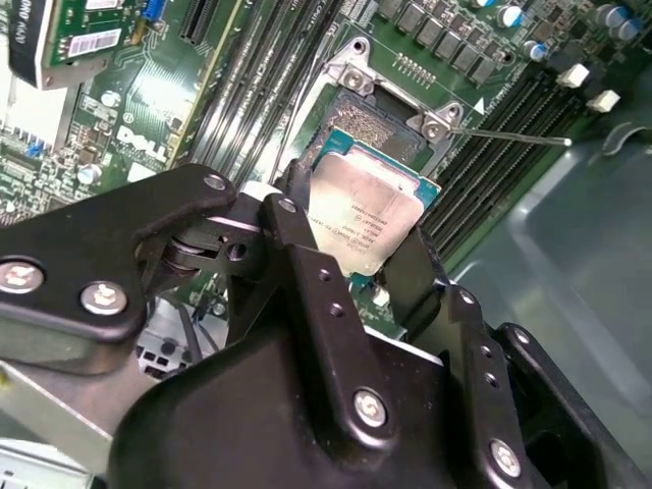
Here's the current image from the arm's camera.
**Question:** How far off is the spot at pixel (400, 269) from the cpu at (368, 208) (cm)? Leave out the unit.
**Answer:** 2.6

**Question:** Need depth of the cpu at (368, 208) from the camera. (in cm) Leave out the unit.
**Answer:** 15.1

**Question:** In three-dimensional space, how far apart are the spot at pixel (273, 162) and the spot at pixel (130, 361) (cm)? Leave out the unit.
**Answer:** 15.9

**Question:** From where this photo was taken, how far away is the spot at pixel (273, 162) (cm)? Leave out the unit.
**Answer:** 21.4

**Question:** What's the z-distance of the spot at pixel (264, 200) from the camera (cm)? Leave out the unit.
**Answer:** 11.5

